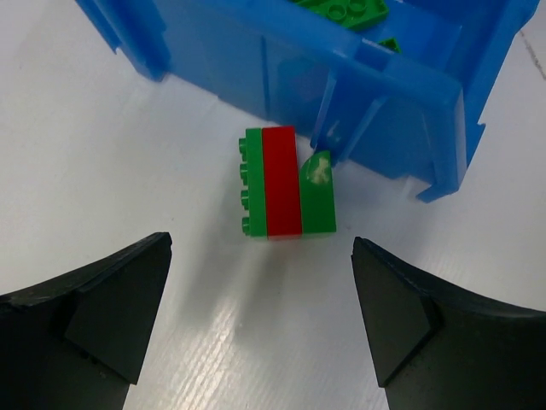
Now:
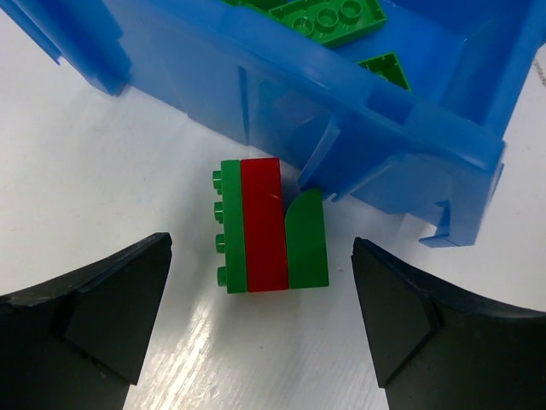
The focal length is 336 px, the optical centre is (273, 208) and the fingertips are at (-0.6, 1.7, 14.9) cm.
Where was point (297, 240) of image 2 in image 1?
[309, 194]
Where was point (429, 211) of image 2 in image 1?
[421, 166]
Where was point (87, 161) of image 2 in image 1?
[134, 136]
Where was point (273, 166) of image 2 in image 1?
[289, 132]
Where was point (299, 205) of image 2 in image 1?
[310, 164]
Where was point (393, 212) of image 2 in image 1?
[396, 176]
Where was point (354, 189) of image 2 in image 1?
[354, 143]
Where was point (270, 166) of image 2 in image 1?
[287, 133]
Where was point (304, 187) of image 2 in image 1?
[315, 150]
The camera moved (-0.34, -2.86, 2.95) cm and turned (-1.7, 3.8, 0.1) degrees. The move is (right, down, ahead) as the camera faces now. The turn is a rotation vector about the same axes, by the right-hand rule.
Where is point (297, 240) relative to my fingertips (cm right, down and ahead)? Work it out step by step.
Same point in image 1: (309, 194)
Lens distortion: small
Without the rotation = (309, 194) rotated by (1.7, -3.8, -0.1) degrees = (287, 184)
Shift in y = 184 - 240 = -56 px
Pixels from centre = 184 - 208 = -24 px
Depth = (focal length × move down - pixels from centre × move ahead) / shift = (336 × (-2.86) - (-24) × 2.95) / (-56) = (-960.96 - (-70.8)) / (-56) = -890.16 / (-56) = 15.9 cm
Right of the camera = (x - centre x) × depth / focal length = (297 - 273) × 15.9 / 336 = 1.1 cm
Down from the camera = (y - centre y) × depth / focal length = (240 - 208) × 15.9 / 336 = 1.5 cm
From the fingertips = (right, down, depth) - fingertips = (1.1, 1.5, 15.9) - (-0.6, 1.7, 14.9) = (1.7, -0.2, 1.0) cm
Would the fingertips close on that exact spot? maybe
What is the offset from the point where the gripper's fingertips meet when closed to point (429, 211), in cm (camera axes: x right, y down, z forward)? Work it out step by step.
Same point in image 1: (421, 166)
Lens distortion: small
Without the rotation = (421, 166) rotated by (1.7, -3.8, -0.1) degrees = (396, 157)
Shift in y = 157 - 211 = -54 px
Pixels from centre = 157 - 208 = -51 px
Depth = (focal length × move down - pixels from centre × move ahead) / shift = (336 × (-2.86) - (-51) × 2.95) / (-54) = (-960.96 - (-150.45)) / (-54) = -810.51 / (-54) = 15.0 cm
Right of the camera = (x - centre x) × depth / focal length = (429 - 273) × 15.0 / 336 = 7.0 cm
Down from the camera = (y - centre y) × depth / focal length = (211 - 208) × 15.0 / 336 = 0.1 cm
From the fingertips = (right, down, depth) - fingertips = (7.0, 0.1, 15.0) - (-0.6, 1.7, 14.9) = (7.6, -1.6, 0.1) cm
Would the fingertips close on that exact spot? no
